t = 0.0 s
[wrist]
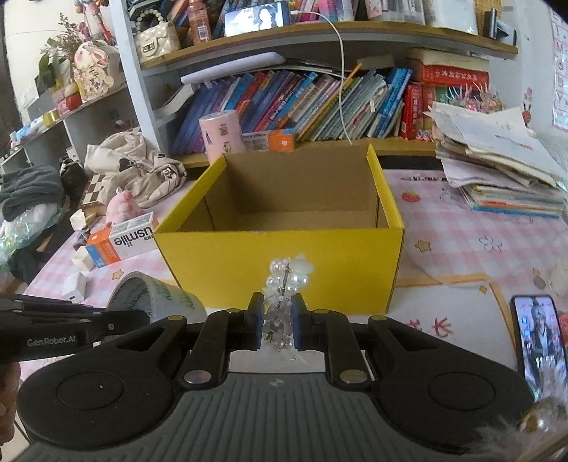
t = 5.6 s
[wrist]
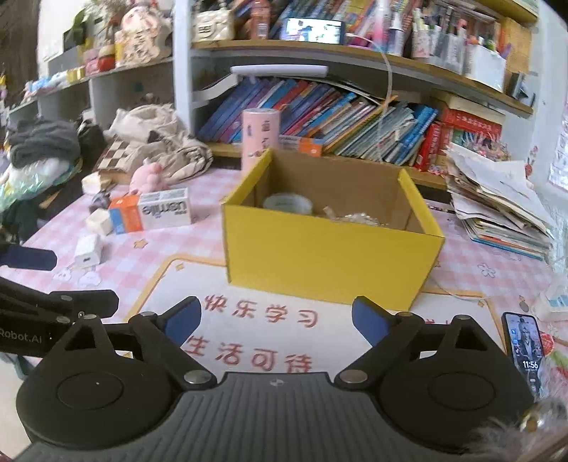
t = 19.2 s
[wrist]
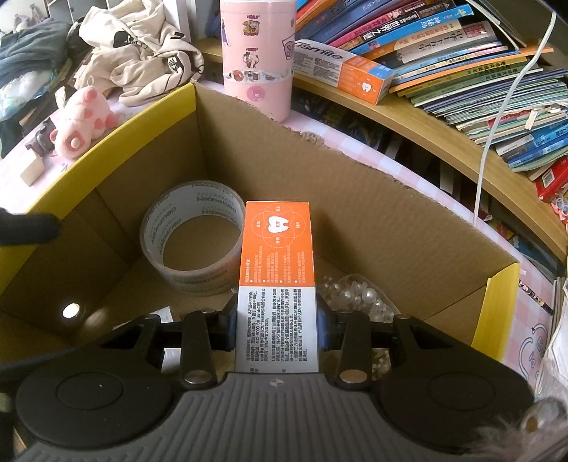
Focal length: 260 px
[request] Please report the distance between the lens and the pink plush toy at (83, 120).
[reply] Somewhere near 10.4 in.
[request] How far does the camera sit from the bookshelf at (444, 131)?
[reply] Somewhere near 10.9 in.
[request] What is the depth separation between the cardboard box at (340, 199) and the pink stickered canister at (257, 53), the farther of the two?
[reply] My estimate is 2.8 in.
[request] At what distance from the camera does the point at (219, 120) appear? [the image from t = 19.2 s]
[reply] 6.7 in from the camera.
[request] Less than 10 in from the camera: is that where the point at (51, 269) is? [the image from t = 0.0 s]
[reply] No
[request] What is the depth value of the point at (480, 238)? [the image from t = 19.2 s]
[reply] Looks like 4.2 in.
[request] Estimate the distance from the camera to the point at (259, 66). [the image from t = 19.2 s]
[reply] Depth: 9.4 in.
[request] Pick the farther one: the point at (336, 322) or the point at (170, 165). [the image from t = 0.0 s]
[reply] The more distant is the point at (170, 165).
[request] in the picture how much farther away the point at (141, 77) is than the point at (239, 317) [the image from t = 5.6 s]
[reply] Around 20.4 in, I think.
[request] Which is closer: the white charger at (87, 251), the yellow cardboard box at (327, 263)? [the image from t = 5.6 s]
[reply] Pretty sure it's the yellow cardboard box.
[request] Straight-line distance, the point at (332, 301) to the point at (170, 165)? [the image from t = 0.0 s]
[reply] Best guess: 20.3 in.
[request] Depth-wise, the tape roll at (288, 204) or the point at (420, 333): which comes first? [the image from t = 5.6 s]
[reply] The point at (420, 333).
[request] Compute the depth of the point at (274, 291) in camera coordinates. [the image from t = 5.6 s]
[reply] About 13.0 in from the camera.
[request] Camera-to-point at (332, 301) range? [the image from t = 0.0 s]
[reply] 10.5 in, roughly.
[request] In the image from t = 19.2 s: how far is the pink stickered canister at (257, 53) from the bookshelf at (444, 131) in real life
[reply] Somewhere around 9.8 in.
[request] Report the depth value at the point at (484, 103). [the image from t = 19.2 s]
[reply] I'd say 8.9 in.
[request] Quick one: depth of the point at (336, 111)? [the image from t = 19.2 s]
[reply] Approximately 16.6 in.
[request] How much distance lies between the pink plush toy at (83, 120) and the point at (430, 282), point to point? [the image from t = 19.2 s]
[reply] Looks like 16.5 in.
